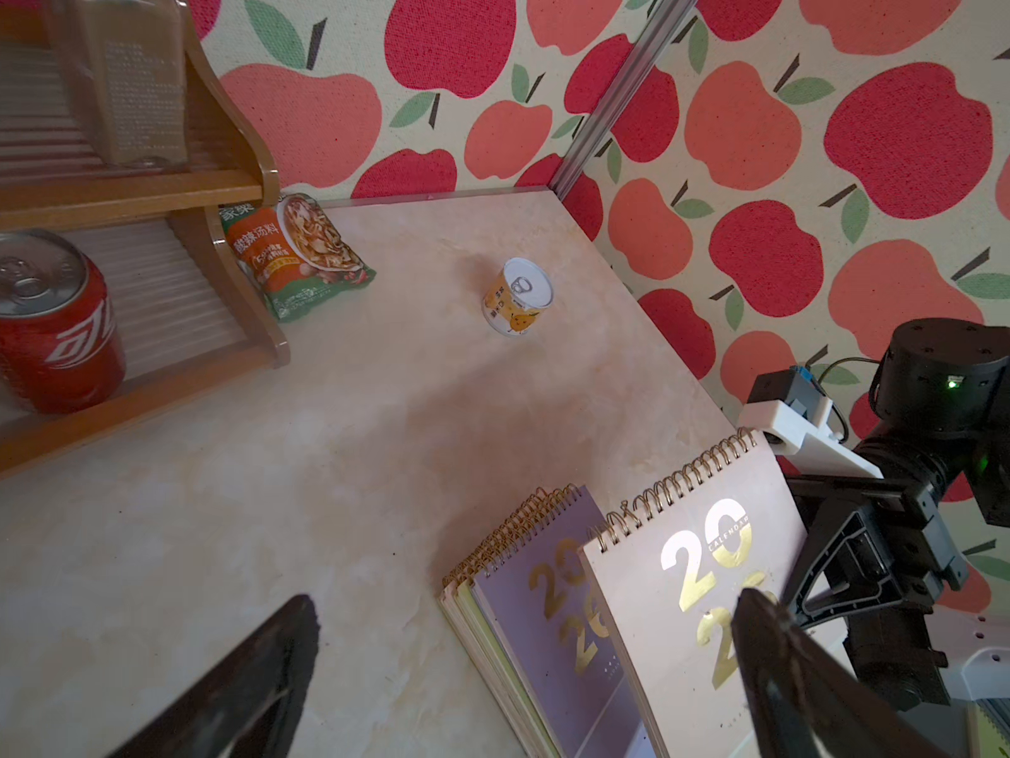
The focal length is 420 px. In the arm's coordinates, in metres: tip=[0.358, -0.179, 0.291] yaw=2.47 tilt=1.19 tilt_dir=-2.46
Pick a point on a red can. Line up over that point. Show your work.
Red can: pixel (15, 290)
Spot straight below the gripper: (319, 688)
Offset right in the image: about -0.203 m
Offset up in the image: about 0.143 m
Image right, in the arm's axes = (cos(yaw), sin(yaw)) = (cos(2.47), sin(2.47)) = (-0.783, 0.622)
Image up, in the arm's axes = (-sin(yaw), cos(yaw)) = (-0.622, -0.783)
Move = offset right * image right + offset up * image up = -0.203 * (-0.783, 0.622) + 0.143 * (-0.622, -0.783) = (0.070, -0.238) m
Target = tip + move = (0.358, -0.179) + (0.070, -0.238) = (0.428, -0.417) m
Distance to move = sqrt(0.070^2 + (-0.238)^2) = 0.248 m
Lined up already (within 0.02 m)? 0.248 >= 0.02, so no
